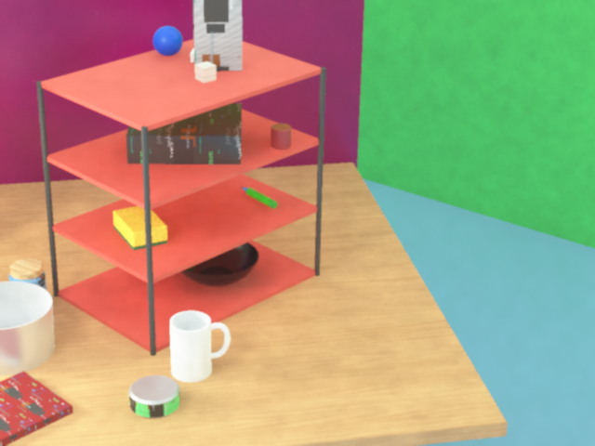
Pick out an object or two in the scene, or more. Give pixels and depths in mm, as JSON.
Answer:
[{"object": "sponge", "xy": [135, 228], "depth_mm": 2254}, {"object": "can", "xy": [154, 397], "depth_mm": 2040}]

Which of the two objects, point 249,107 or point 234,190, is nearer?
point 234,190

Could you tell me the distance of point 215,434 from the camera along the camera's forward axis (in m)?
2.01

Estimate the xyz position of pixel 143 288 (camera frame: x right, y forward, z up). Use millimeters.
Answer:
(-303, 2419, -129)

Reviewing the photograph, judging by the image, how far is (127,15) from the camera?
2.74m

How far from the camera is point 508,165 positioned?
13.885 feet

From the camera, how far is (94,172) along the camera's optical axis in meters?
2.21

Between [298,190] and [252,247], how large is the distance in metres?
0.41

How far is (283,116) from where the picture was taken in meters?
2.92

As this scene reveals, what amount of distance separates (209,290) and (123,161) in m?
0.33

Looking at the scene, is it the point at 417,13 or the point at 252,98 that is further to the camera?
the point at 417,13

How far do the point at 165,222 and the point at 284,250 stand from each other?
331 millimetres

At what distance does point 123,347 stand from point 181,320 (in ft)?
0.50

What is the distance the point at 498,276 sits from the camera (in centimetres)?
395.9

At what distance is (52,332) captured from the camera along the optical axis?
7.231 feet

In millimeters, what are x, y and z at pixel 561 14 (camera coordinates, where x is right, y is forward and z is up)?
(839, 3917, 665)

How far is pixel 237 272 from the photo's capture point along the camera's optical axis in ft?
7.82
